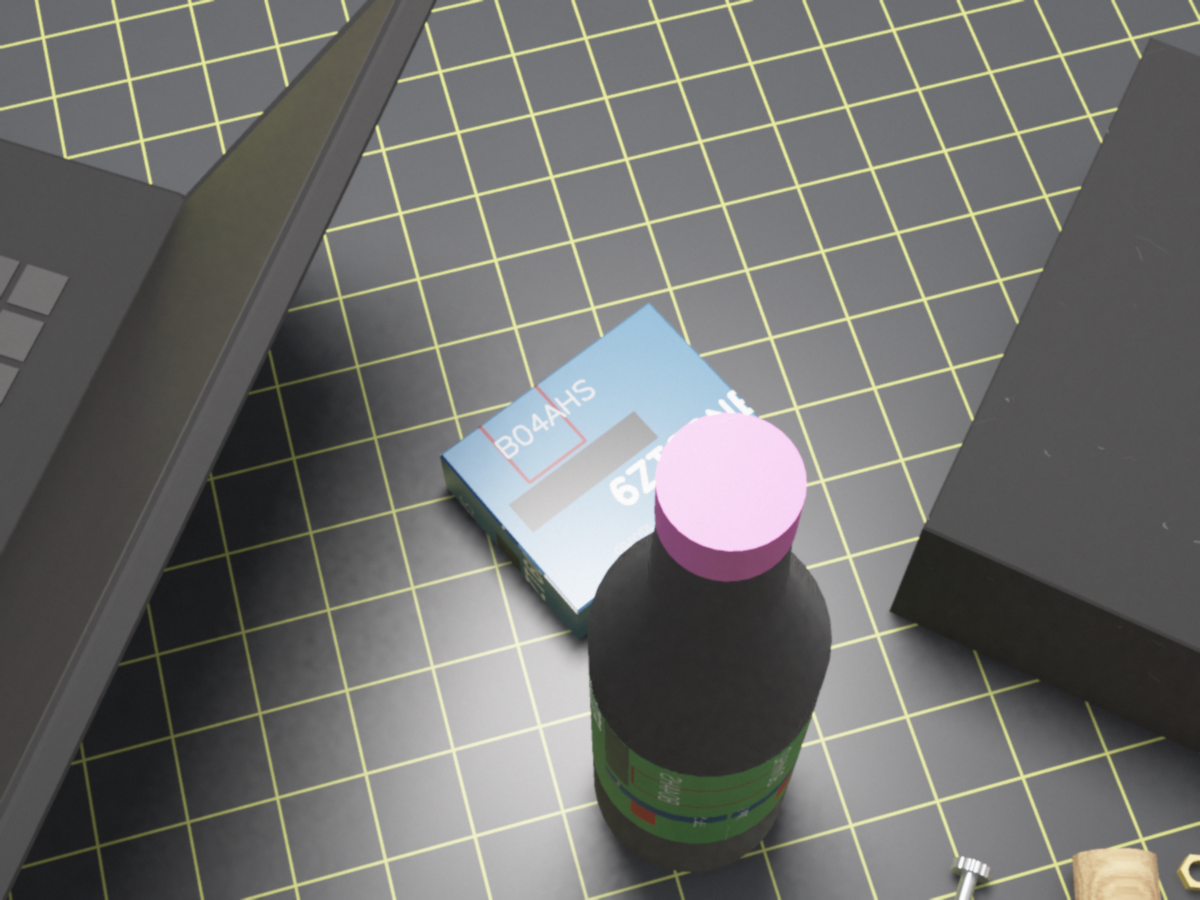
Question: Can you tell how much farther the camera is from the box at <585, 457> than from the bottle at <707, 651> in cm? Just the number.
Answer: 18.2

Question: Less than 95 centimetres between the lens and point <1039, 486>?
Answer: Yes.

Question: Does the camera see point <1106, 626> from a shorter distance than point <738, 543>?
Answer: No.

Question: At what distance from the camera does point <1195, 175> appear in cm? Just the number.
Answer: 57.9

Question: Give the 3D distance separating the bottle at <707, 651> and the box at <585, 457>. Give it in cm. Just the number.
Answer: 18.9

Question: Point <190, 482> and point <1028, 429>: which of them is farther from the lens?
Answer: point <1028, 429>

